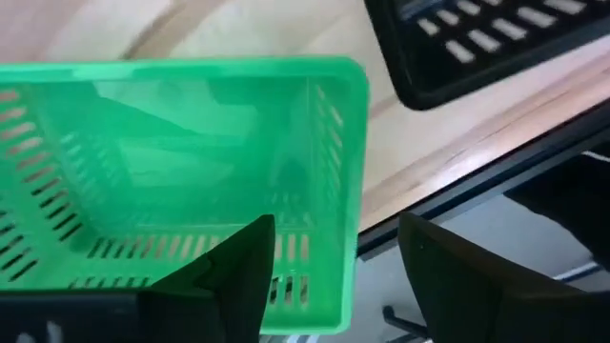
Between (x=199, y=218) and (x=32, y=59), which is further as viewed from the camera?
(x=199, y=218)

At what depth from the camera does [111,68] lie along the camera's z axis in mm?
77

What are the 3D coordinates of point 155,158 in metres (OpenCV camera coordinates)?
(-0.077, -0.008, 0.155)

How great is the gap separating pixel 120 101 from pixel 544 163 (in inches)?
8.19

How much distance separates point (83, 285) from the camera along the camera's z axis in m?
0.157

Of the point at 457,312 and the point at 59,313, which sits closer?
the point at 59,313

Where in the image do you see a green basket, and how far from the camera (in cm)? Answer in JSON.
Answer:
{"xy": [181, 181], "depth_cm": 16.2}

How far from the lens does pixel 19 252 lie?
14.4 cm

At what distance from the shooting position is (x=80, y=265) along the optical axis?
16.5 cm

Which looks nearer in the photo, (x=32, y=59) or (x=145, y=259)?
(x=32, y=59)

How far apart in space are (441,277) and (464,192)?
103mm

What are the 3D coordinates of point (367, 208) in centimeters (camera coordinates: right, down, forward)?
(3.3, 1.9, 17.4)

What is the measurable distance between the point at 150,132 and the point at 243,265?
107 millimetres

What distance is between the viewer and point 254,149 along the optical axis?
5.95 inches

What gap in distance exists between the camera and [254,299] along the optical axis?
0.080 metres

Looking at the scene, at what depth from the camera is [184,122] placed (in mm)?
145

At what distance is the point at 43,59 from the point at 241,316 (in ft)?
0.470

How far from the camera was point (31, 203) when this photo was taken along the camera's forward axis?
151 millimetres
